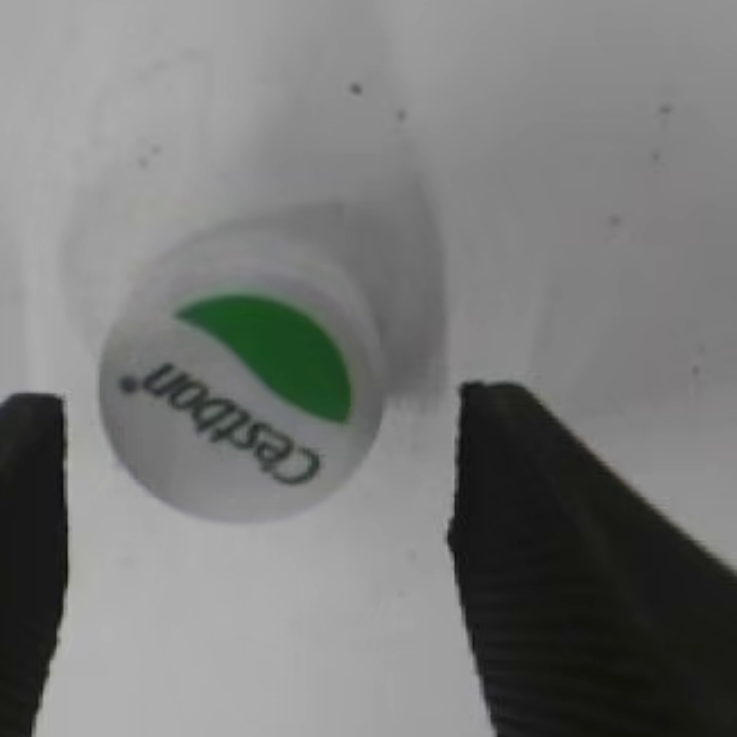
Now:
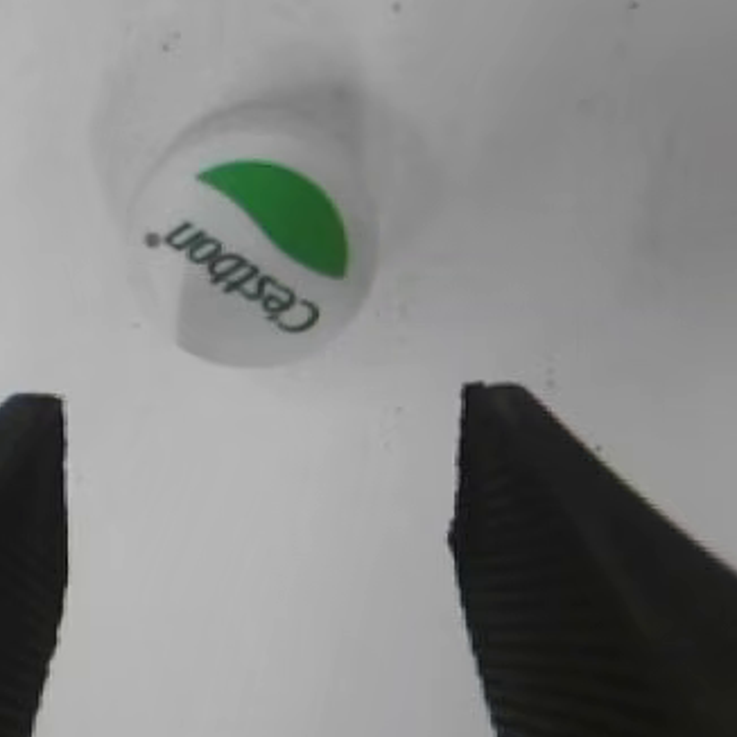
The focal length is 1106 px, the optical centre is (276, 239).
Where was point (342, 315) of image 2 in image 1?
[347, 462]
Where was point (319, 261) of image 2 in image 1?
[319, 404]
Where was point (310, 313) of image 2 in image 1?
[310, 462]
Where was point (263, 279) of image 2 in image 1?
[255, 426]
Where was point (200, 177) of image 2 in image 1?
[181, 314]
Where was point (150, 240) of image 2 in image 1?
[126, 385]
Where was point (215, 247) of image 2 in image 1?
[200, 392]
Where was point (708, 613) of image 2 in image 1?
on the gripper
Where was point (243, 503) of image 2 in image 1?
[240, 659]
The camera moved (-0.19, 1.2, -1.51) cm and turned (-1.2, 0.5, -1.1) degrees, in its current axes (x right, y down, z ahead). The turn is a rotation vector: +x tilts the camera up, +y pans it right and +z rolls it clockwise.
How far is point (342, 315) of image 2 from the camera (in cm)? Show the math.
Match in image 1: (347, 462)
Lens distortion: small
With the camera's turn undone = (347, 462) rotated by (1.2, -0.5, 1.1) degrees = (333, 439)
Shift in y = 439 - 315 = 124 px
Pixels from centre = 439 - 239 = 200 px
Depth = (focal length · move down - pixels from centre · move ahead) / shift = (1106 · 1.2 - 200 · (-1.51)) / 124 = (1327.2 - (-302)) / 124 = 1629.2 / 124 = 13.1 cm
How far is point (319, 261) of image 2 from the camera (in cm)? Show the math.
Match in image 1: (319, 404)
Lens distortion: small
With the camera's turn undone = (319, 404) rotated by (1.2, -0.5, 1.1) degrees = (306, 381)
Shift in y = 381 - 261 = 120 px
Pixels from centre = 381 - 239 = 142 px
Depth = (focal length · move down - pixels from centre · move ahead) / shift = (1106 · 1.2 - 142 · (-1.51)) / 120 = (1327.2 - (-214.42)) / 120 = 1541.62 / 120 = 12.8 cm
